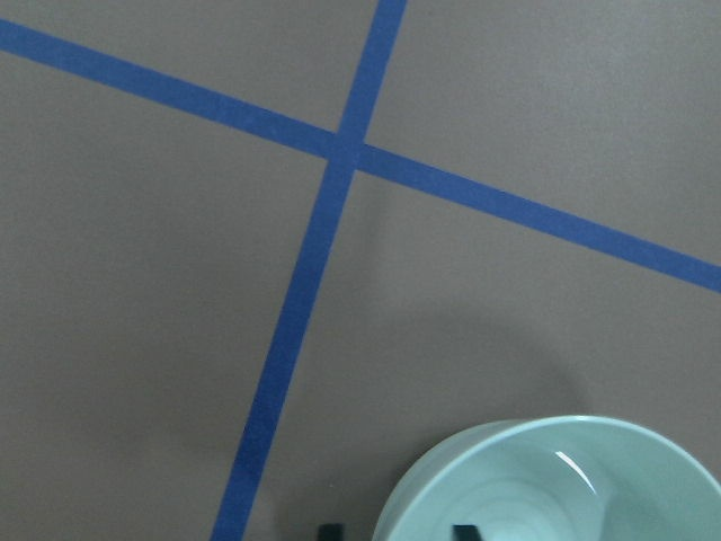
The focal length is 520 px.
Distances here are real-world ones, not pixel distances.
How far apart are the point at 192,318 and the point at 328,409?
55mm

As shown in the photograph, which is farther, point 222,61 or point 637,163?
point 637,163

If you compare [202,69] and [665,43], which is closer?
[202,69]

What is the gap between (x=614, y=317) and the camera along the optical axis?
0.197 meters

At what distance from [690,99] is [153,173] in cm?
20.6

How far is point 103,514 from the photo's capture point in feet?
0.540

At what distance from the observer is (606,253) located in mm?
198

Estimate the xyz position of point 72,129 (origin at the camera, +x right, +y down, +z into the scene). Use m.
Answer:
(-0.094, -0.047, 0.171)

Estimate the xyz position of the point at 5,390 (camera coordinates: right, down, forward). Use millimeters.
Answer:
(-111, 36, 162)

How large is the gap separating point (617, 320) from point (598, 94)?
0.287 feet

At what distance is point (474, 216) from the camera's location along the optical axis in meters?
0.191

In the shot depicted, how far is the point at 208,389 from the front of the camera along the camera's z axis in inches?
6.78

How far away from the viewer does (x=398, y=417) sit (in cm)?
18.2

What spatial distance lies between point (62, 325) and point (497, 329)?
14.6 centimetres

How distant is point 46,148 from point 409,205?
0.121 meters

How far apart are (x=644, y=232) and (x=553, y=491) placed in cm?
10.3

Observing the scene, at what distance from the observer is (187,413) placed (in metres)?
0.171

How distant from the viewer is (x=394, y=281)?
0.185 metres

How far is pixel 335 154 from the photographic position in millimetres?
184

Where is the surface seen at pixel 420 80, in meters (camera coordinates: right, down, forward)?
(0.022, -0.070, 0.191)
